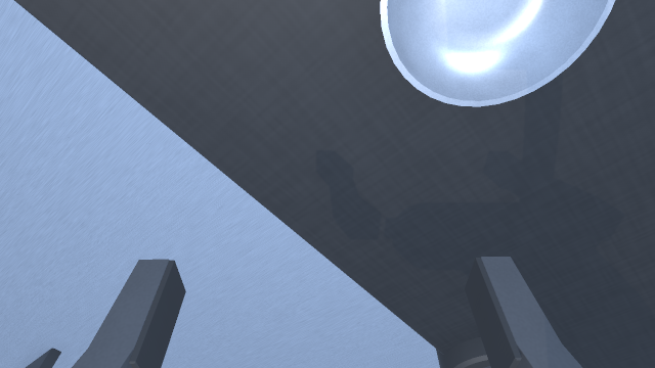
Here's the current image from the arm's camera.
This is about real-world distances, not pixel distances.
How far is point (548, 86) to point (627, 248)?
156 mm.
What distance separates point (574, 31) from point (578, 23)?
4 mm.
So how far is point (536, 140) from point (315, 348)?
1829 mm.
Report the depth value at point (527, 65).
192 mm.
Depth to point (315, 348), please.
1865 mm.
